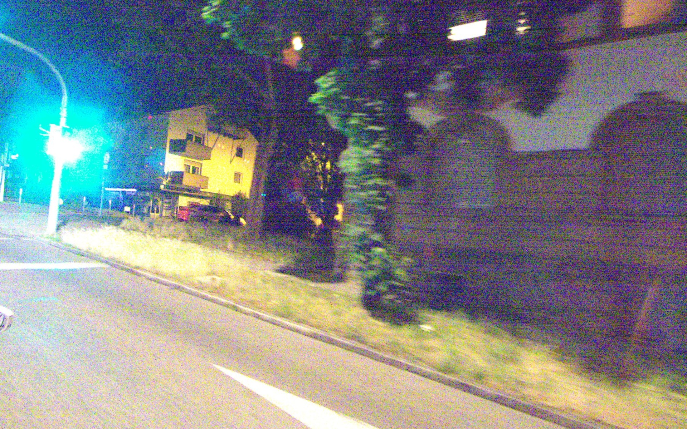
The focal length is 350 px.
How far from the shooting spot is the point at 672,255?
18.7 ft

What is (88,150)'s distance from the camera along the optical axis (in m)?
38.1

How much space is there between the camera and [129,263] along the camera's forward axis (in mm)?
7411

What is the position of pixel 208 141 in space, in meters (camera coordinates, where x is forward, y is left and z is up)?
(34.33, 13.26, 7.73)

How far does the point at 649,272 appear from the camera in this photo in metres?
5.81

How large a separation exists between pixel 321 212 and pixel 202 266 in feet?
55.0

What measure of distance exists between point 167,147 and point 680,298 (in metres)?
33.6

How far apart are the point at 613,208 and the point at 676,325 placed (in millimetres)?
1989

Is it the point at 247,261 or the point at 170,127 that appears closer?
the point at 247,261

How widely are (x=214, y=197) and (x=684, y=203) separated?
105 ft

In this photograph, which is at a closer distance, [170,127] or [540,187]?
[540,187]

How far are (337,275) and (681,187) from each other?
6724 mm

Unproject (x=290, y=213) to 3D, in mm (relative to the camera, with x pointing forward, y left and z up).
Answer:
(23345, 3617, 679)

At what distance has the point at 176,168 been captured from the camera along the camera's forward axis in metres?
31.7

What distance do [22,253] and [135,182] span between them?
1134 inches

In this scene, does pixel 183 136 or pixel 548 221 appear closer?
pixel 548 221

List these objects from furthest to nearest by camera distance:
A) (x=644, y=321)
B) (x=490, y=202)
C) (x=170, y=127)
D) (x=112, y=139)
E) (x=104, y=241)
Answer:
(x=112, y=139)
(x=170, y=127)
(x=104, y=241)
(x=490, y=202)
(x=644, y=321)

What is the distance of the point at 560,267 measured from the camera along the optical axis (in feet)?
21.1

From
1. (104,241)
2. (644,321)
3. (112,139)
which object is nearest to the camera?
(644,321)

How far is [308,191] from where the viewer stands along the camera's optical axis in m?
24.6

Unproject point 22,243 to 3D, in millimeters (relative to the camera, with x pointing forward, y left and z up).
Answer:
(8653, 7920, -450)

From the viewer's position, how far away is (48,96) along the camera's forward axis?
962 inches

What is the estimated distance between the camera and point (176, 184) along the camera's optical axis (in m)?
31.8
